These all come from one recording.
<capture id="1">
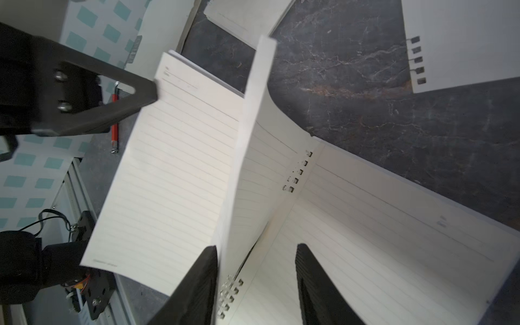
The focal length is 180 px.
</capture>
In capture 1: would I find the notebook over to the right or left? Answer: right
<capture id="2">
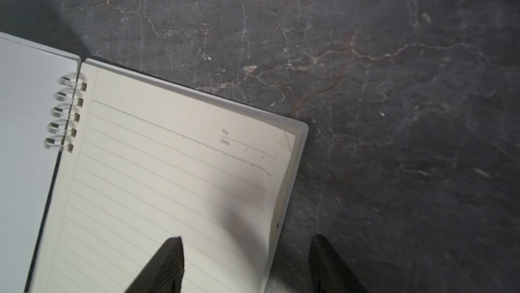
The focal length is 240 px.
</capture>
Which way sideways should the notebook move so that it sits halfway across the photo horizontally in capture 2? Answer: right
